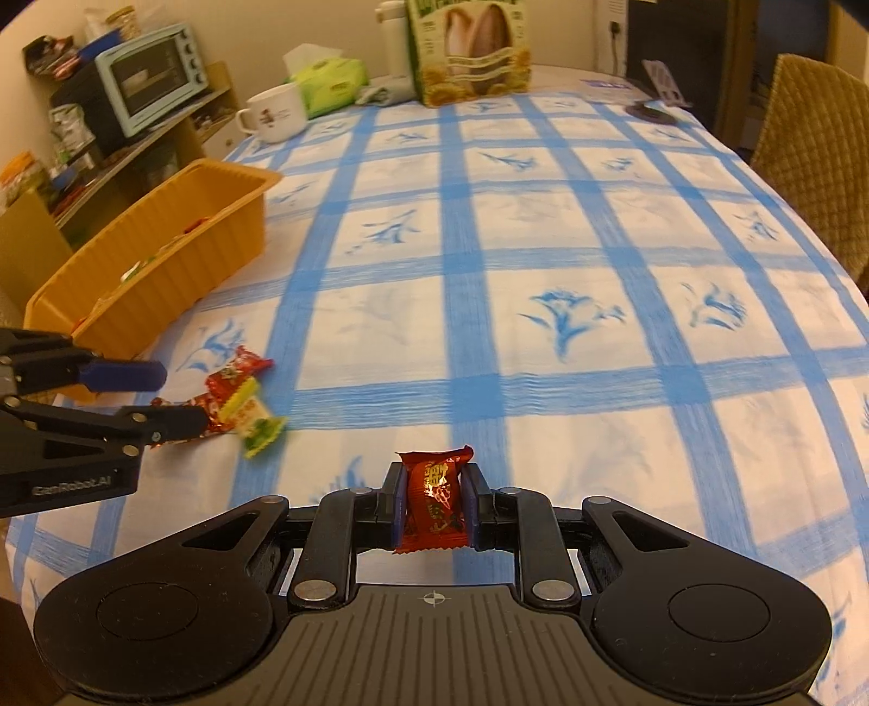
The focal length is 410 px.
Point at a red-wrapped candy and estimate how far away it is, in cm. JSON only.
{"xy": [435, 523], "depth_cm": 12.8}
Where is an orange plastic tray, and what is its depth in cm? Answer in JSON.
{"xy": [221, 192], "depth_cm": 35.2}
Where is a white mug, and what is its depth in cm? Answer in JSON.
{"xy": [278, 111], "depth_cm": 48.4}
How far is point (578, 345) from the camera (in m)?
0.224
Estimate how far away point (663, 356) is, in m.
0.212
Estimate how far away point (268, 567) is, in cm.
7.0
